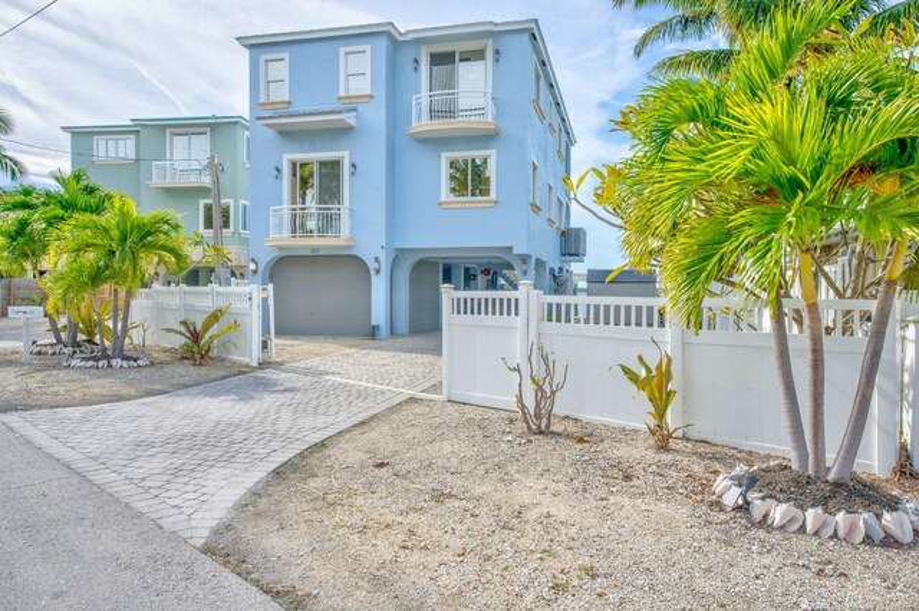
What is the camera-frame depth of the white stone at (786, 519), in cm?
376.8
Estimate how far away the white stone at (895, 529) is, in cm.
359.4
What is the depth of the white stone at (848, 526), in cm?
360.9
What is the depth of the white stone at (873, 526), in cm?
359.6
